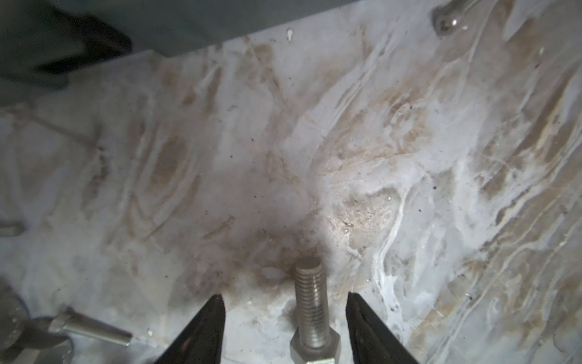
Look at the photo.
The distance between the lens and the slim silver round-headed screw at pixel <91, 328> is 10.5 cm.
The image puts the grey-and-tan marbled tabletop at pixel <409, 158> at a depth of 10.0 cm.
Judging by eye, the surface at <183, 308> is 10.9 cm from the camera.
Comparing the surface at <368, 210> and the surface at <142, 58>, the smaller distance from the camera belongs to the surface at <142, 58>.
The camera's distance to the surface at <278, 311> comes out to 11.5 cm.
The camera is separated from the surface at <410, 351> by 13.0 cm.
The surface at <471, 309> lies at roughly 12.6 cm from the camera.
